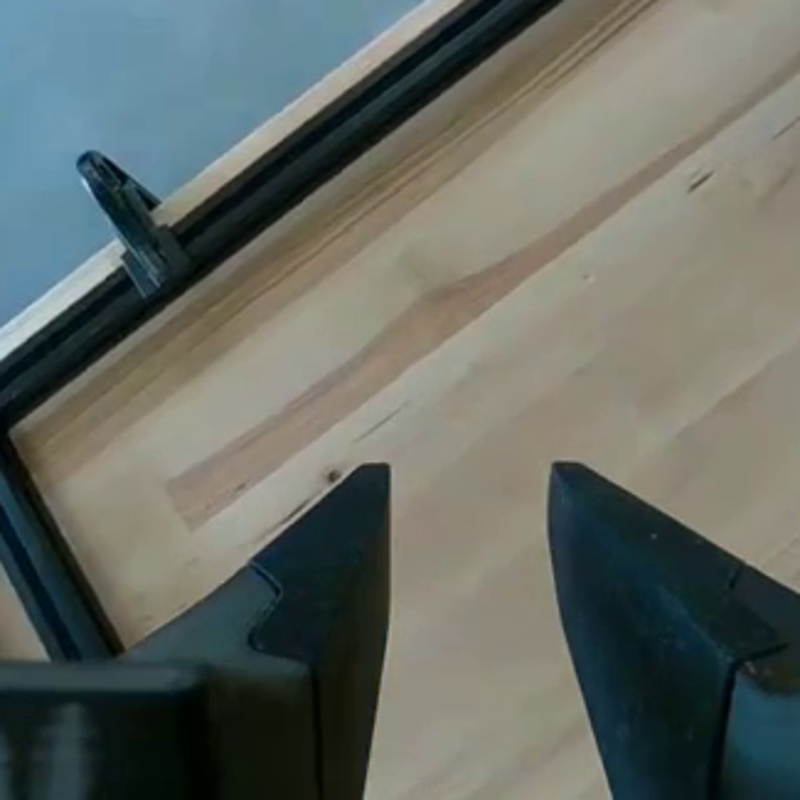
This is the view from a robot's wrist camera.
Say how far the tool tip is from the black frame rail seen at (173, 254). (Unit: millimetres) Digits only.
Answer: 271
